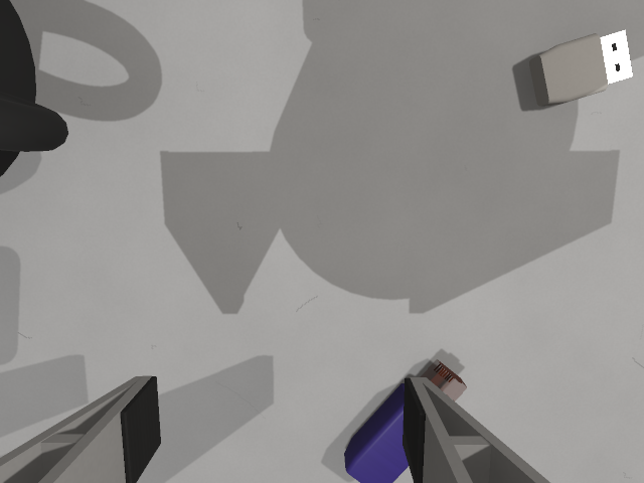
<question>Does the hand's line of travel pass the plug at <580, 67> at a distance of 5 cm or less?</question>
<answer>No</answer>
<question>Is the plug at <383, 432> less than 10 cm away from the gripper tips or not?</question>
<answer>Yes</answer>
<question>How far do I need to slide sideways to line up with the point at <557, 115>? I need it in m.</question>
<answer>0.087 m right</answer>
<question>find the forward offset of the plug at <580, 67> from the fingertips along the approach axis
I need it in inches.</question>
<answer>1.6 in</answer>
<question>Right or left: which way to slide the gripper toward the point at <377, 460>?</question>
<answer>Right</answer>
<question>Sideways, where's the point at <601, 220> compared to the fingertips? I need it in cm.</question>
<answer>10.5 cm right</answer>
